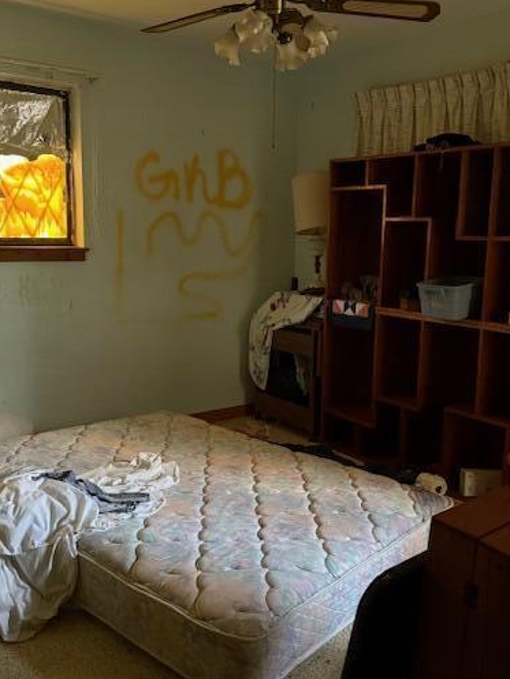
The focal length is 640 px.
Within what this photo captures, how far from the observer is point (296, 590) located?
75.7 inches

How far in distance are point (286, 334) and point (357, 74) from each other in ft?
5.74

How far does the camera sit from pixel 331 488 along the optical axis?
271 cm

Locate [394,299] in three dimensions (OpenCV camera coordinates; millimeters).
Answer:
(800, -227, 3625)

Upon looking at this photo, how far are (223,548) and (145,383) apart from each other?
7.08 feet

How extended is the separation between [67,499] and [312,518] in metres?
0.90

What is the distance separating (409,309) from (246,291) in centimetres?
143

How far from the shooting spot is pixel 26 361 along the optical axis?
12.2 ft

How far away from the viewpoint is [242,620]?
178 centimetres

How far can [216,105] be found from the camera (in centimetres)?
421

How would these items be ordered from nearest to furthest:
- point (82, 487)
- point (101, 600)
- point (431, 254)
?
point (101, 600), point (82, 487), point (431, 254)

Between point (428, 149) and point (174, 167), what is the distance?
164cm

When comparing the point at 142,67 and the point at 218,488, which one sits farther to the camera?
the point at 142,67

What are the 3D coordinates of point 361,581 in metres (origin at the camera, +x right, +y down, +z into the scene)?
(0.35, 0.80, 2.10)

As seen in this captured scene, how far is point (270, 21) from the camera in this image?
228cm

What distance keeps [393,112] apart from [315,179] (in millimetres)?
616

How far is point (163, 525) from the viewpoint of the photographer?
92.3 inches

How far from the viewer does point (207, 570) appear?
2026 mm

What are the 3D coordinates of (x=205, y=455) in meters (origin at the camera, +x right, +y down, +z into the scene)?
(-0.24, 0.56, 3.11)

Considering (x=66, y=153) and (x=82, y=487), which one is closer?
(x=82, y=487)

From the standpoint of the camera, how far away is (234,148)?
433cm

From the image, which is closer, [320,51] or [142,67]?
[320,51]

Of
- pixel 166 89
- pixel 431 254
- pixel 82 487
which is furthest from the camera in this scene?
pixel 166 89
